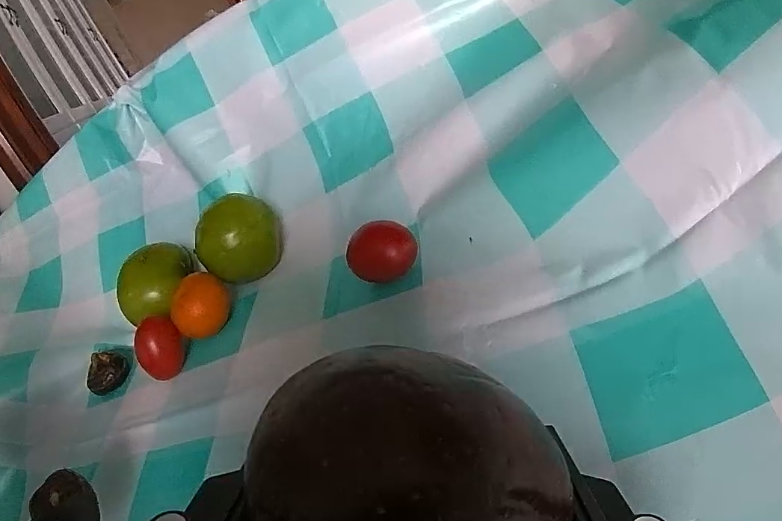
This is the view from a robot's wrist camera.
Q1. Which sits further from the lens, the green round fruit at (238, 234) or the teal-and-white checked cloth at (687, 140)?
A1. The green round fruit

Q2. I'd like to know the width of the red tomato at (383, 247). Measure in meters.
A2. 0.036 meters

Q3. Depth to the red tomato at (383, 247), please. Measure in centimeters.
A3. 22.0 centimeters

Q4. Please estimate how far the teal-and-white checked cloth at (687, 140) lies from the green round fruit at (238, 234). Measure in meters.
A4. 0.245 meters

